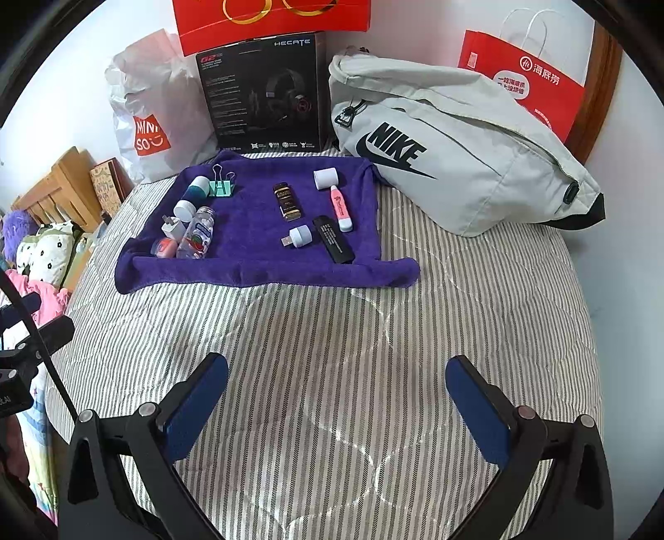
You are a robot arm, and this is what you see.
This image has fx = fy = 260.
Input: How far from the camera would you say the surface at <372, 322> is?
Options: 26.3 cm | 50.5 cm
Output: 26.3 cm
Input: I want the one farther from the camera, the surface at <508, 202> or the surface at <176, 101>.
Options: the surface at <508, 202> | the surface at <176, 101>
Output: the surface at <176, 101>
Input: The surface at <311, 298> is less than 18 cm from camera, true?
Options: No | Yes
Output: No
Input: So how far away from us is the surface at <287, 79> in this picture?
Options: 30.7 cm | 61.0 cm
Output: 30.7 cm
